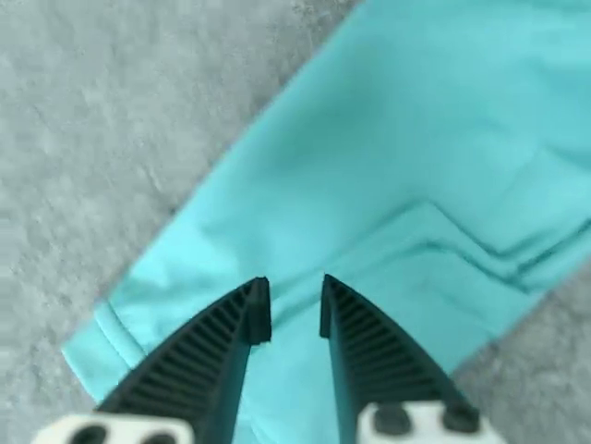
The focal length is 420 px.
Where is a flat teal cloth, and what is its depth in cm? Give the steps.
Location: (397, 139)
Edge pixels: (255, 122), (496, 337)
Span in pixels = sqrt((496 - 255)**2 + (337 - 122)**2) = 323 px
True span ~ 14.9 cm
Distance from the camera = focal length * true span / span in pixels = 420 * 14.9 / 323 = 19.4 cm
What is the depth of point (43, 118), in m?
0.208
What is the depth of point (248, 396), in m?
0.204
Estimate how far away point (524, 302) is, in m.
0.189
